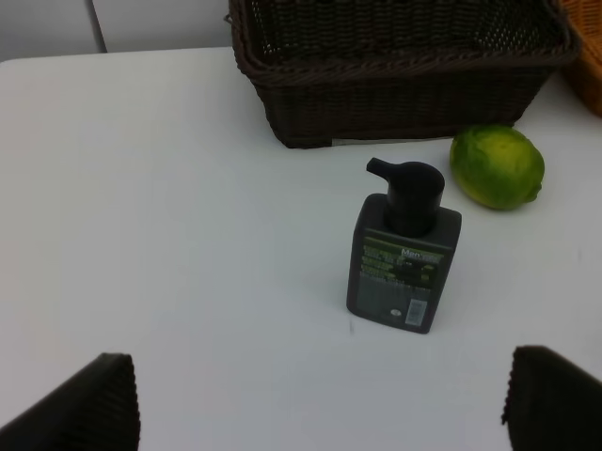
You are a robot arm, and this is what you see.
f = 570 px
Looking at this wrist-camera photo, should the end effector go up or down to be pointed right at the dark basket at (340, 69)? Up.
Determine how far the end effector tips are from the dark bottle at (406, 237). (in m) 0.232 m.
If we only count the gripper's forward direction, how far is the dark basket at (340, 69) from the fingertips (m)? 0.368 m.
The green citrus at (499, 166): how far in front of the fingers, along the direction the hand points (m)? 0.340 m.
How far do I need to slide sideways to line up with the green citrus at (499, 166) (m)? Right: 0.153 m.
